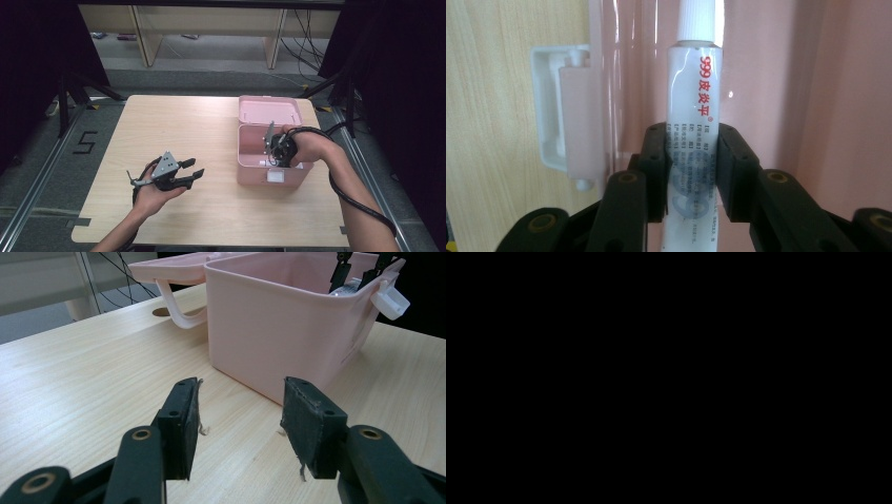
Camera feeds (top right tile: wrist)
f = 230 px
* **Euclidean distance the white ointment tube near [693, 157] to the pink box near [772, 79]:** 13 centimeters
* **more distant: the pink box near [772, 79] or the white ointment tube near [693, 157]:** the pink box
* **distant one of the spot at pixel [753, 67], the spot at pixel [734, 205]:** the spot at pixel [753, 67]
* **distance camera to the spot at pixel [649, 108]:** 19 centimeters
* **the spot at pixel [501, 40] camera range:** 17 centimeters
